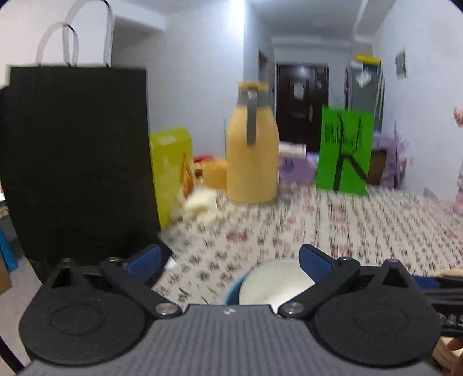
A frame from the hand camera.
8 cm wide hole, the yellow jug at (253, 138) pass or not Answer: No
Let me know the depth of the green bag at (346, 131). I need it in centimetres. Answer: 57.8 cm
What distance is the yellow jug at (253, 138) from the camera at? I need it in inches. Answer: 19.0 in
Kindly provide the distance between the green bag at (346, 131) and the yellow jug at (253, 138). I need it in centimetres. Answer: 32.6 cm
